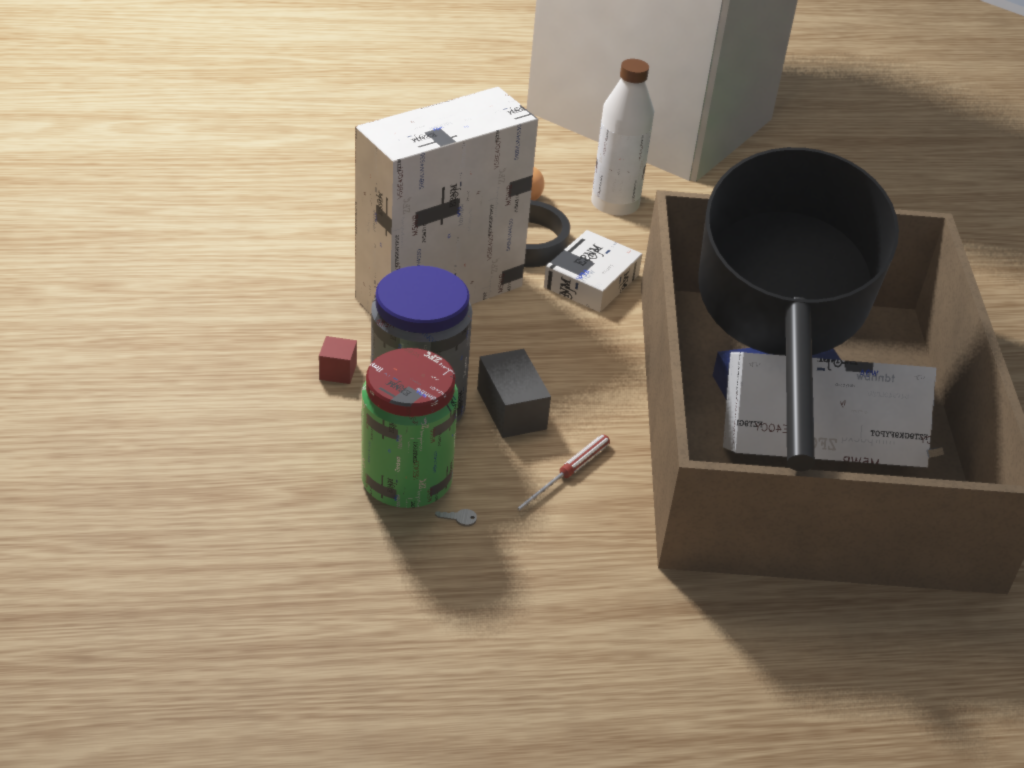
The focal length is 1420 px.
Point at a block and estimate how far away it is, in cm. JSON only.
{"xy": [513, 393], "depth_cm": 129.9}
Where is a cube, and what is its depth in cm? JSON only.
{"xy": [337, 359], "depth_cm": 133.6}
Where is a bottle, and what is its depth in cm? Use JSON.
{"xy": [624, 142], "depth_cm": 154.3}
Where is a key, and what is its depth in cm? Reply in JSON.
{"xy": [459, 517], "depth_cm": 122.9}
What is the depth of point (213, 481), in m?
1.24
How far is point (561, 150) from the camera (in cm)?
170.1
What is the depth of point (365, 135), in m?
1.31
